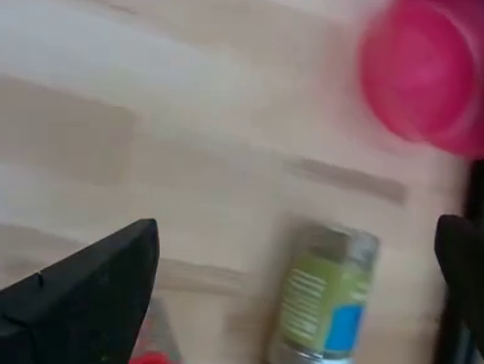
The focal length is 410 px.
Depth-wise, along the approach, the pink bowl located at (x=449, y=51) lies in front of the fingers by 19.8 cm.
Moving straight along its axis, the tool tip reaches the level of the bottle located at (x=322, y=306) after 8.2 cm.
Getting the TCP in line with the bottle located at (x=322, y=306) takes 1.7 cm right and 8.8 cm down.
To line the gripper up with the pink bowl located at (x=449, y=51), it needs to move 11.3 cm right.
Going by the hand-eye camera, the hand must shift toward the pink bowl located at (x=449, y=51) up.
